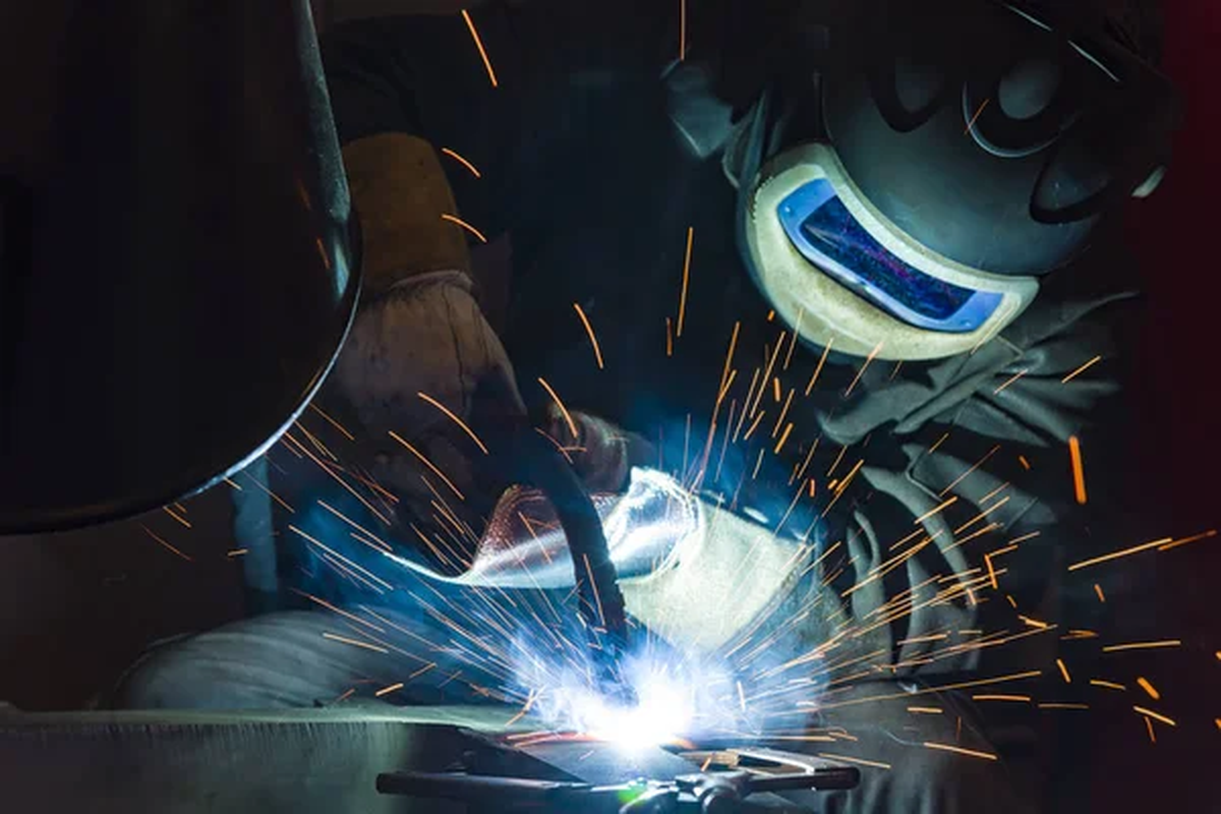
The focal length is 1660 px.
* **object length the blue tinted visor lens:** 15.9 cm
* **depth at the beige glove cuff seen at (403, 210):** 107.1 cm
